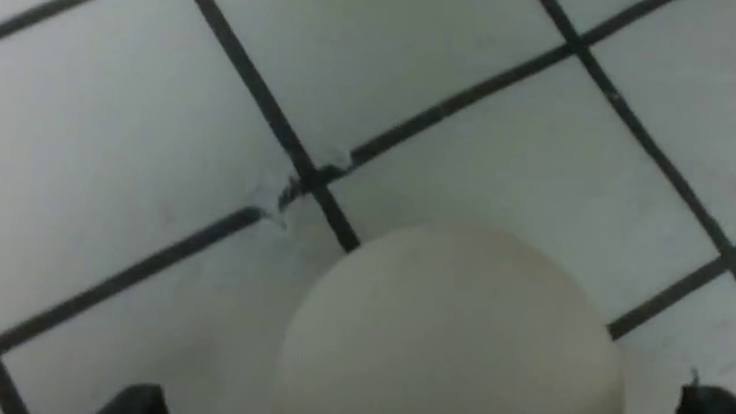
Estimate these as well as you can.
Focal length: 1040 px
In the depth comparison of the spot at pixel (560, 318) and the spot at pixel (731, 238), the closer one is the spot at pixel (560, 318).
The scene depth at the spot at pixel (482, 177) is 6.0 in.
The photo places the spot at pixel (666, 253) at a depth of 6.0 in.
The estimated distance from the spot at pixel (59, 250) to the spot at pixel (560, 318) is 2.6 in.
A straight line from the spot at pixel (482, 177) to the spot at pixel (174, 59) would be 1.9 in long.
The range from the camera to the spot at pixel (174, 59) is 6.0 in.
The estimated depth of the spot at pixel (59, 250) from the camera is 5.5 in.
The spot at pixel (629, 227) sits 6.1 in from the camera.
